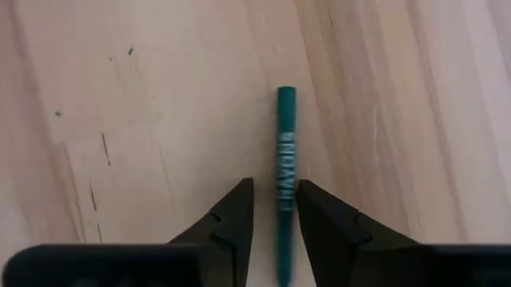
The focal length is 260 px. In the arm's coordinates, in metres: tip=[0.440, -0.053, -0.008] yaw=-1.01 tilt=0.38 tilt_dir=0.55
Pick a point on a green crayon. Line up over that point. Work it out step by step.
Green crayon: at (284, 159)
Spot straight below the gripper: (277, 189)
Gap right in the image ≈ 0.001 m
Gap up in the image ≈ 0.013 m
Image right, in the arm's axes = (cos(yaw), sin(yaw)) = (cos(-1.01), sin(-1.01)) = (0.532, -0.847)
Image up, in the arm's axes = (-sin(yaw), cos(yaw)) = (0.847, 0.532)
Move = gap right * image right + gap up * image up = 0.001 * (0.532, -0.847) + 0.013 * (0.847, 0.532) = (0.012, 0.006) m
New position = tip + move = (0.440, -0.053) + (0.012, 0.006) = (0.452, -0.047) m
Length of the move = sqrt(0.012^2 + 0.006^2) = 0.013 m
Lined up before moving (within 0.02 m)? 0.013 < 0.02, so yes
